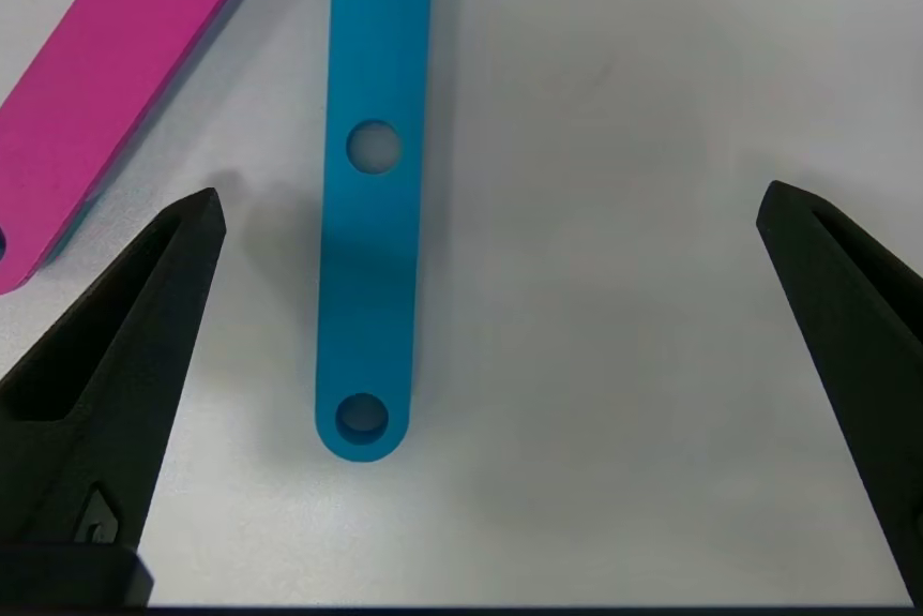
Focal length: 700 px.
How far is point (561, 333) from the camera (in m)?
0.14
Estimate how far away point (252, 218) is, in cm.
13.7
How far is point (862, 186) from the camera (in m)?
0.14
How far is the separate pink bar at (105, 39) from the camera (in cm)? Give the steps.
Actual size ~ 2.0 cm
Edges: (68, 12), (166, 83)
Size in the image = sqrt((166 - 68)**2 + (83 - 12)**2) = 121 px
Depth = focal length * actual size / size in the image = 700 * 2.0 / 121 = 11.6 cm
